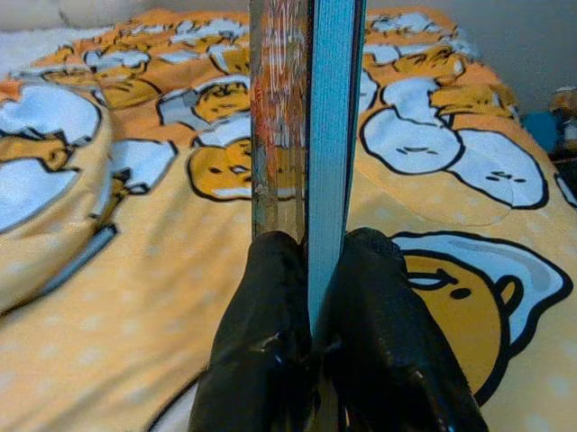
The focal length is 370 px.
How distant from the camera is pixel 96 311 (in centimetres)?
24.6

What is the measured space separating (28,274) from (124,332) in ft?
0.303

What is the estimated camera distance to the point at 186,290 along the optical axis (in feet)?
0.826

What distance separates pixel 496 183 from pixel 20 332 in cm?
38.8

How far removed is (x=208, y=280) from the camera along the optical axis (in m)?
0.256

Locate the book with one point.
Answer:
(302,118)

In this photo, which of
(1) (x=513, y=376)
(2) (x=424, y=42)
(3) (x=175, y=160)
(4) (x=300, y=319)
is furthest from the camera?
(2) (x=424, y=42)

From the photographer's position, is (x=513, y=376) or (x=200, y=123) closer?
(x=513, y=376)

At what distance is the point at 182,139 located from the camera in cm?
43.5

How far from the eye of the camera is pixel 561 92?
1.023m

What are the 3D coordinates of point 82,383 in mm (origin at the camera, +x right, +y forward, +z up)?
(-118, 209, -99)

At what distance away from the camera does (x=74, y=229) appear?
0.945 ft

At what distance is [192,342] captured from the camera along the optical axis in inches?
8.67

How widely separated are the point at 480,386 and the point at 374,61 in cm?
57.1

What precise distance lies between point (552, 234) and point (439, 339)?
279 mm

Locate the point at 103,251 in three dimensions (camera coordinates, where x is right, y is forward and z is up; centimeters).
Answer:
(-14.6, 28.8, -3.1)

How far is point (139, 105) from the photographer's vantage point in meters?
0.523
